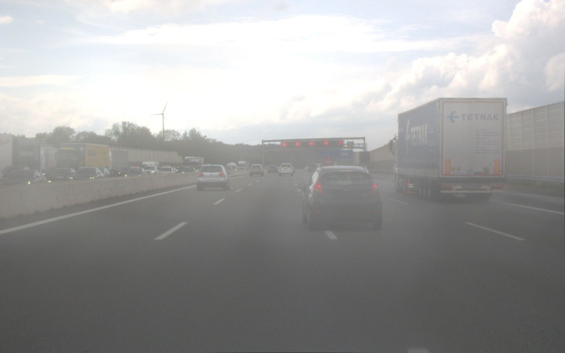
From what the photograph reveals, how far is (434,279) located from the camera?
13134mm

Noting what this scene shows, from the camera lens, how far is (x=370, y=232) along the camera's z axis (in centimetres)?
2217

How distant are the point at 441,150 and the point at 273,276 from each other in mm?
27635

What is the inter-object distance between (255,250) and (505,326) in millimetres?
8683

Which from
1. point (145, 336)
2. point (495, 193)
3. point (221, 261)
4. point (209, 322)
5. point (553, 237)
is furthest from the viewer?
point (495, 193)

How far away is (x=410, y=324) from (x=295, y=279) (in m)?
3.80

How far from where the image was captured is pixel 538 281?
13.1m

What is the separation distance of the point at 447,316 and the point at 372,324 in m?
0.90

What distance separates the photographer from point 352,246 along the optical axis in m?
18.5

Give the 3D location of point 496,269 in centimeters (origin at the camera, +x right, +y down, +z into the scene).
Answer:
(310, 138, 1449)

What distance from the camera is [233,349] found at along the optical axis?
8.33 metres

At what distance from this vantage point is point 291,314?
10.3 metres

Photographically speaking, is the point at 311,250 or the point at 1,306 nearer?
the point at 1,306

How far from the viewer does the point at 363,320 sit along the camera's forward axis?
31.8 ft

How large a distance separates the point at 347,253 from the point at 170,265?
343 centimetres

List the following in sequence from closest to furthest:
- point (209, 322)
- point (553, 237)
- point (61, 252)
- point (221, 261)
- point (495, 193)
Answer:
point (209, 322) → point (221, 261) → point (61, 252) → point (553, 237) → point (495, 193)

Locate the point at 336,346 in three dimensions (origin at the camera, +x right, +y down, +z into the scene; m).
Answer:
(0.47, 1.43, 8.39)

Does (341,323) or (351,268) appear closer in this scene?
(341,323)

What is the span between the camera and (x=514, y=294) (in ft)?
38.5

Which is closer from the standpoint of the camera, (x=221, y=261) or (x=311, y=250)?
(x=221, y=261)

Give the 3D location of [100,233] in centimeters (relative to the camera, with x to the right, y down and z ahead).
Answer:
(-385, 129, 2156)

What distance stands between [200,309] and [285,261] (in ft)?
17.9

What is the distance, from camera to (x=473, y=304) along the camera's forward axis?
430 inches
